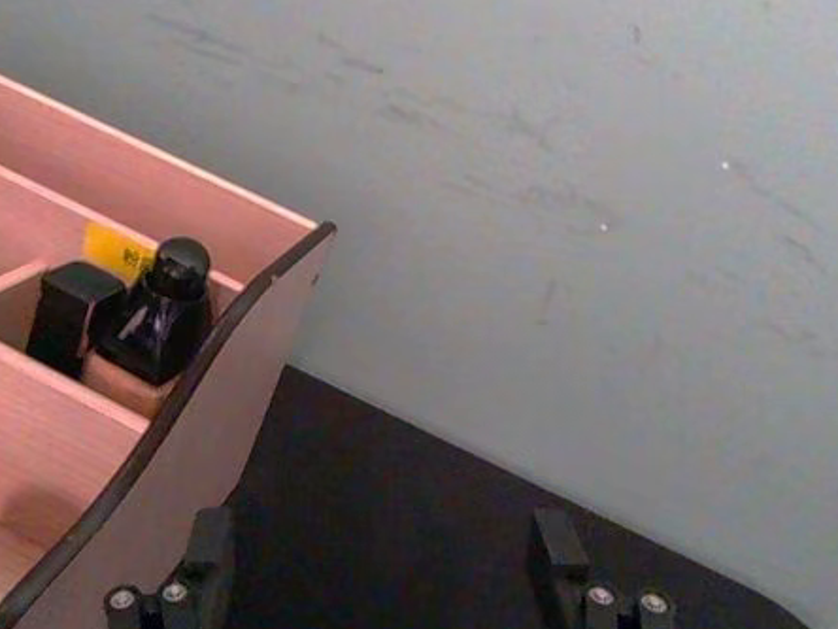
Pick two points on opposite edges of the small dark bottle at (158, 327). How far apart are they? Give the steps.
Real size ≈ 4.1 cm
Opposite edges: (130, 370), (206, 254)
Size in pixels = √((206 - 130)² + (370 - 254)²) = 139 px
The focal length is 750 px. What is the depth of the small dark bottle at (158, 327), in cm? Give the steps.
Depth = focal length × real size / size in pixels = 750 × 4.1 / 139 = 22.1 cm
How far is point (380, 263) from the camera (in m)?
0.428
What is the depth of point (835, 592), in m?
0.424
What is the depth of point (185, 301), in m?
0.220
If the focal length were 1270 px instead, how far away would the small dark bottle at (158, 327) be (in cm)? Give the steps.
Depth = focal length × real size / size in pixels = 1270 × 4.1 / 139 = 37.5 cm
